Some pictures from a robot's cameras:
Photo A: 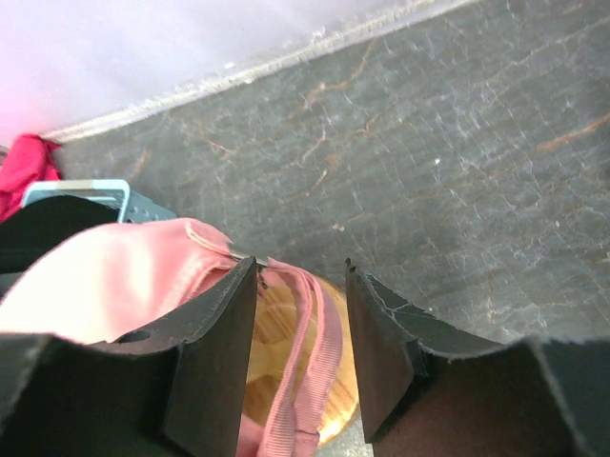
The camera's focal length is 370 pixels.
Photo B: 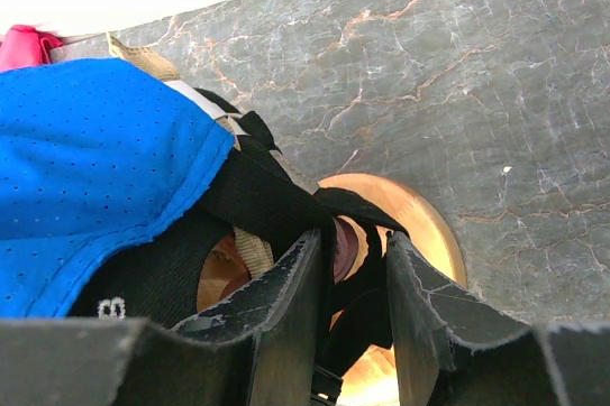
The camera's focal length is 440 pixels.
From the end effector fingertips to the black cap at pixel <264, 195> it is 0.04m.
